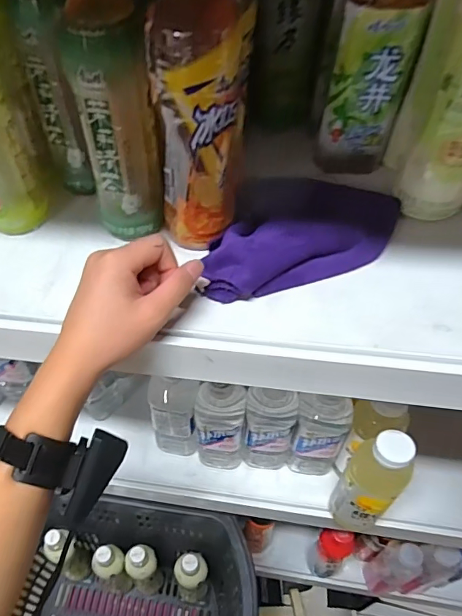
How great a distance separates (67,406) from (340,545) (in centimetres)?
69.0

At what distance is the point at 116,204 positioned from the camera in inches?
16.69

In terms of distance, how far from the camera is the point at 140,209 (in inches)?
16.95

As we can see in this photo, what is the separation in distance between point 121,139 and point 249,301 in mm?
165

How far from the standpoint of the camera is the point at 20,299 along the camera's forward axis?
41.1cm

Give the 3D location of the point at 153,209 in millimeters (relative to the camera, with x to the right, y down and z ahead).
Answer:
(-73, -89, 438)

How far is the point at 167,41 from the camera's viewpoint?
0.332 meters

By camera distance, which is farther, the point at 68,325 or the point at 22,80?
the point at 22,80

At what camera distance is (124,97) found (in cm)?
35.9

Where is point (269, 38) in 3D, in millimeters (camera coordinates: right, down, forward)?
(34, -263, 513)

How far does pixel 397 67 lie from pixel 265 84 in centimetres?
15.7

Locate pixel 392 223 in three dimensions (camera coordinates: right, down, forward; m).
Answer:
(0.146, -0.074, 0.459)

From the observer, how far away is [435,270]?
43.2 cm

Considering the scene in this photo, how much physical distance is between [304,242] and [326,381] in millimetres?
118

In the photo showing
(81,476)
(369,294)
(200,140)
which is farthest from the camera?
(369,294)

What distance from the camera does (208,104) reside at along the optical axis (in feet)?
1.139

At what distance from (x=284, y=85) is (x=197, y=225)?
23.3cm

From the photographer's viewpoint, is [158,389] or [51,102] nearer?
[51,102]

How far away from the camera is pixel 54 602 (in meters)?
0.912

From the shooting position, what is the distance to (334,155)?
50.9 centimetres

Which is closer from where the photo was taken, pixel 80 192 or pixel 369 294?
pixel 369 294

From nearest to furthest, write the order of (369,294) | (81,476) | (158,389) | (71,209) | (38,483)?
(38,483) < (81,476) < (369,294) < (71,209) < (158,389)

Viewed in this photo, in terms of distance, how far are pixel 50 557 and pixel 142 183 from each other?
2.610ft
